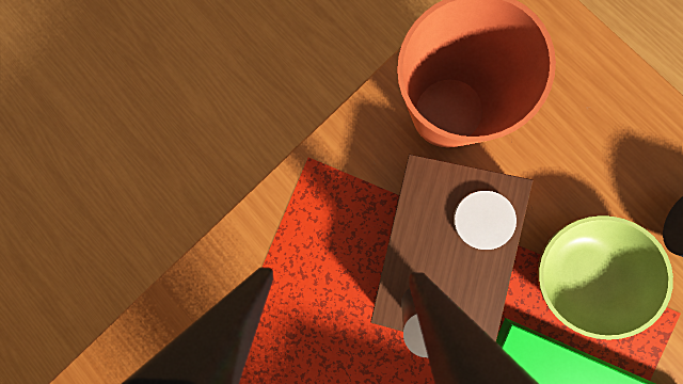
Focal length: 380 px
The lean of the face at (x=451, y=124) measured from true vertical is 90°.
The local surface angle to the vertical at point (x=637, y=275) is 42°.
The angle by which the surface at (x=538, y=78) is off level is 83°.
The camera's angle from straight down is 8°.
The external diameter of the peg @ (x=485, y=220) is 41 mm.
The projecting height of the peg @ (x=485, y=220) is 7 mm.
